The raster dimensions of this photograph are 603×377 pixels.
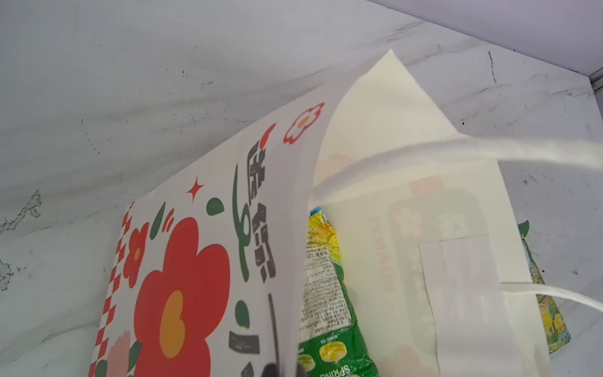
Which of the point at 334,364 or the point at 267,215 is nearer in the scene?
the point at 267,215

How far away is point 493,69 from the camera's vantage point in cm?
63.8

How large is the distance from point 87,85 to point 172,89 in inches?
3.59

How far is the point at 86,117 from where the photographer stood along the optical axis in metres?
0.36

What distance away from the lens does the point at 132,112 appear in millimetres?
376

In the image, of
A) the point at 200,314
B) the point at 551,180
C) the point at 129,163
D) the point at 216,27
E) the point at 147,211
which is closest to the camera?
the point at 200,314

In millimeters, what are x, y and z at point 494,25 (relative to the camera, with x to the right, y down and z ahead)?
(364, -289, 656)

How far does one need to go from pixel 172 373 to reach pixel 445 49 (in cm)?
64.5

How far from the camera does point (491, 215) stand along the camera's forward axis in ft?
0.69

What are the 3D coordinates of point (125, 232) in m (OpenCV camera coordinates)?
(-0.150, 0.035, 0.276)

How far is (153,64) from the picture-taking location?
40.6 cm

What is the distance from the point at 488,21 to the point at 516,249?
0.59m

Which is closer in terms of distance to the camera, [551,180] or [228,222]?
[228,222]

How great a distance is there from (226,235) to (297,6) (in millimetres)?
481

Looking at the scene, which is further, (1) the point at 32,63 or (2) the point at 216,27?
(2) the point at 216,27

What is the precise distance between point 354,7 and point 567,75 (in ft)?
1.61

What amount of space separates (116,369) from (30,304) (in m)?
0.17

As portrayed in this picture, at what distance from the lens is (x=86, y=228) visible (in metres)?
0.32

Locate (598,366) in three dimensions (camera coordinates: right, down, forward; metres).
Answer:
(0.418, 0.235, 0.487)

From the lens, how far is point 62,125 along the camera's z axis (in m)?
0.35

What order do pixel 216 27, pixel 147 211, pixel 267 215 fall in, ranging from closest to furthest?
pixel 267 215, pixel 147 211, pixel 216 27

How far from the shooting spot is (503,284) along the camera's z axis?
207 mm

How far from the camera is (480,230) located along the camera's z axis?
0.690 ft
